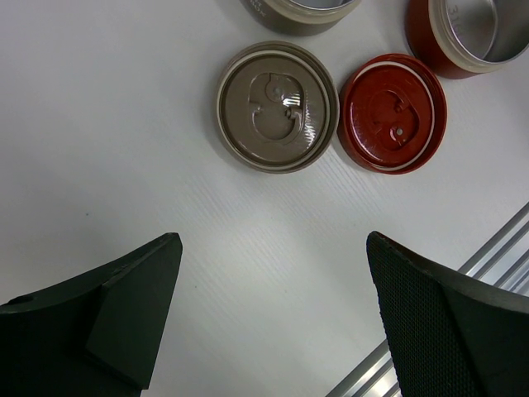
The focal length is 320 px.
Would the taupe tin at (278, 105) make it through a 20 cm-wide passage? Yes.
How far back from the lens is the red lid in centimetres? Roughly 32.6 cm.
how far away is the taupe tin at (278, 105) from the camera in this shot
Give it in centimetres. Roughly 29.8 cm.
